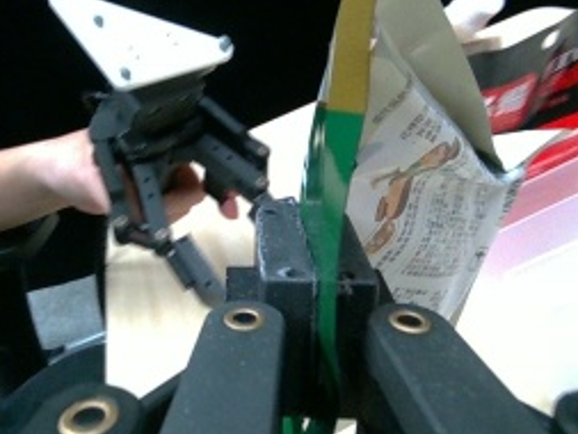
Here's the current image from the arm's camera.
Operator: which one closer to camera, point (298,224) or the crumpled bag at (416,202)?
Robot: Point (298,224)
Operator: Guess how far point (35,58) is from the lens. In cm, please. Round it.
Robot: Approximately 102 centimeters
Operator: Any idea how far the crumpled bag at (416,202) is from point (35,58)? In cm, please. Round it.
Robot: Approximately 112 centimeters
Operator: What's the z-distance of point (423,318) from the camera? In cm, please. Round it.
Robot: Approximately 7 centimeters
Operator: Give the depth of point (508,252) relative to the camera. In cm, please. Round it.
Robot: Approximately 28 centimeters
Operator: What is the distance between point (387,403) and point (236,81), measured point to point? In cm, please. Round it.
Robot: Approximately 110 centimeters
